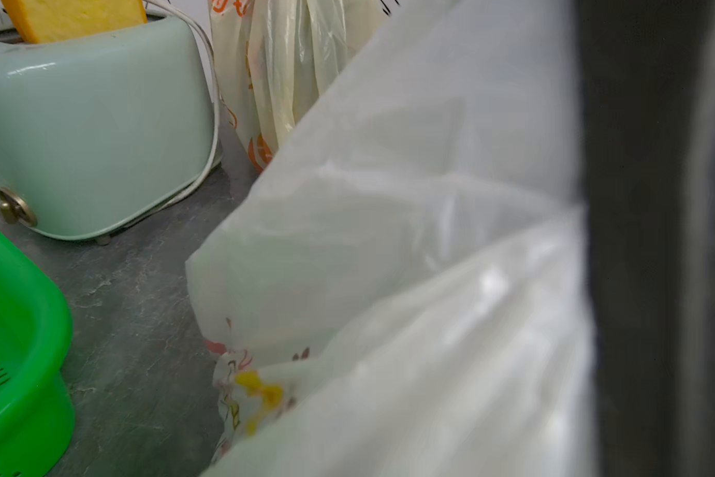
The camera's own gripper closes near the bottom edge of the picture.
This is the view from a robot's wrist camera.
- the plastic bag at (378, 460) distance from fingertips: 3 cm
